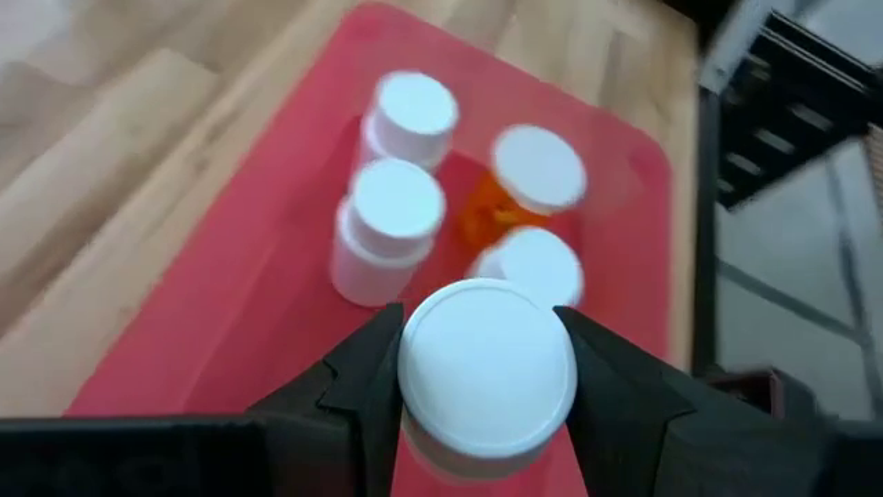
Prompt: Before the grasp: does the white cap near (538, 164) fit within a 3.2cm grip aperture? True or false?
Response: false

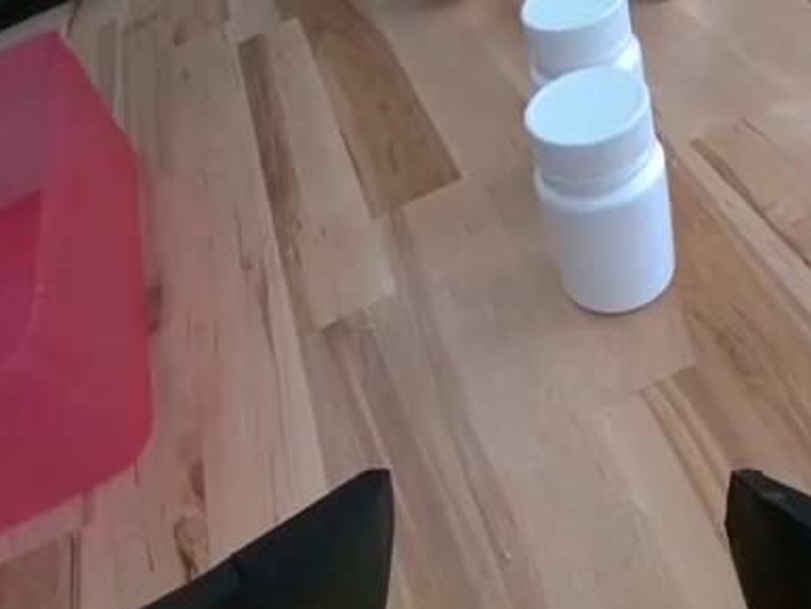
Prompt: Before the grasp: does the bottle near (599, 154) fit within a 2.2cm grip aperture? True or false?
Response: false

